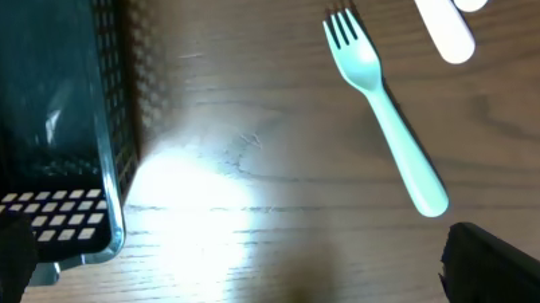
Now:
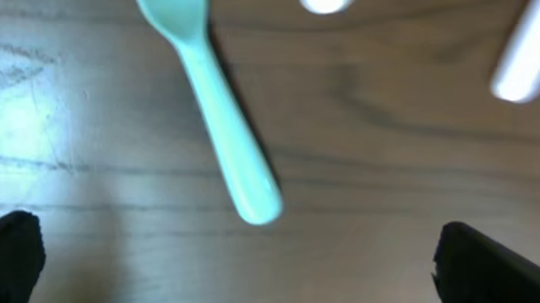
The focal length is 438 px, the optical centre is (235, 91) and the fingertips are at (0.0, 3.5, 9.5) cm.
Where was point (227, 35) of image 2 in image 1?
[395, 84]
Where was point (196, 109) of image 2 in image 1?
[382, 135]
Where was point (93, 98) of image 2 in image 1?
[314, 133]
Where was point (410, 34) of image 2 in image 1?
[526, 68]
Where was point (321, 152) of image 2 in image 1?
[473, 160]
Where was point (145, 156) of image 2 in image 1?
[348, 170]
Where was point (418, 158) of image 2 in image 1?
out of view
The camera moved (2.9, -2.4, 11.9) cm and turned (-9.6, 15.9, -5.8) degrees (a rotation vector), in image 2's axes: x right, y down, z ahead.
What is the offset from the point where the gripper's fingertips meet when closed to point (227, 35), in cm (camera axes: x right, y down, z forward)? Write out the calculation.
In image 1: (395, 84)
Lens distortion: small
With the camera's turn undone = (395, 84) rotated by (9.6, -15.9, 5.8) degrees = (272, 22)
Parallax in x = 272 − 227 = 45 px
Pixels from centre = 272 − 235 = 37 px
Depth = (focal length × move right − pixels from centre × move ahead) / parallax = (438 × 2.9 − 37 × 11.9) / 45 = (1270.2 − 440.3) / 45 = 829.9 / 45 = 18.4 cm
Right of the camera = (x − centre x) × depth / focal length = (227 − 235) × 18.4 / 438 = -0.3 cm
Down from the camera = (y − centre y) × depth / focal length = (35 − 91) × 18.4 / 438 = -2.4 cm
From the fingertips = (right, down, depth) − fingertips = (-0.3, -2.4, 18.4) − (0.0, 3.5, 9.5) = (-0.3, -5.9, 8.9) cm
Between the fingers? no
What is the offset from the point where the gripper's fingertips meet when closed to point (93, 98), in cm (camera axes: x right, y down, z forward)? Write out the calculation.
In image 1: (314, 133)
Lens distortion: small
With the camera's turn undone = (314, 133) rotated by (9.6, -15.9, 5.8) degrees = (190, 61)
Parallax in x = 190 − 93 = 97 px
Pixels from centre = 190 − 235 = -45 px
Depth = (focal length × move right − pixels from centre × move ahead) / parallax = (438 × 2.9 − (-45) × 11.9) / 97 = (1270.2 − (-535.5)) / 97 = 1805.7 / 97 = 18.6 cm
Right of the camera = (x − centre x) × depth / focal length = (93 − 235) × 18.6 / 438 = -6.0 cm
Down from the camera = (y − centre y) × depth / focal length = (98 − 91) × 18.6 / 438 = 0.3 cm
From the fingertips = (right, down, depth) − fingertips = (-6.0, 0.3, 18.6) − (0.0, 3.5, 9.5) = (-6.0, -3.2, 9.1) cm
Between the fingers? no
